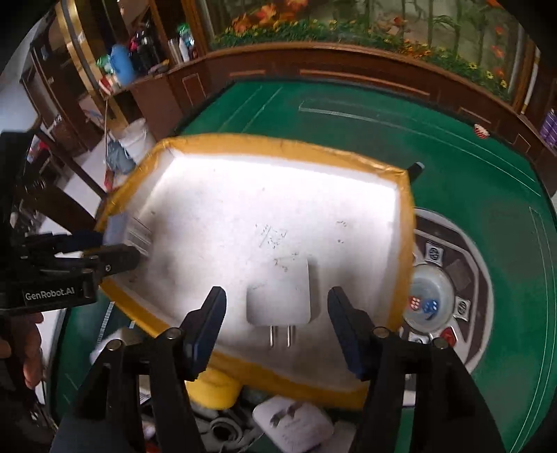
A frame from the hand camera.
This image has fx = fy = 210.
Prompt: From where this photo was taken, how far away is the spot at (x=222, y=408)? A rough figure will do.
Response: 105 millimeters

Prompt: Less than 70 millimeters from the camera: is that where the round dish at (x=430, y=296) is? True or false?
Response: False

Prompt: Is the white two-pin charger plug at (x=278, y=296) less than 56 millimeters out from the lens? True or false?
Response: False

